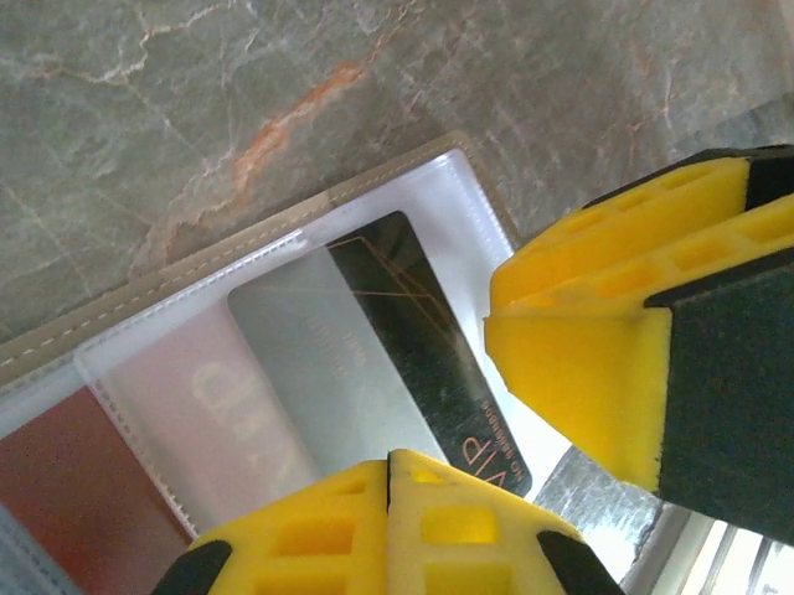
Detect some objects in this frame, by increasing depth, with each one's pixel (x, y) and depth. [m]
1. red card: [67, 475], 0.082 m
2. clear plastic card holder: [180, 381], 0.095 m
3. black plastic card: [357, 339], 0.119 m

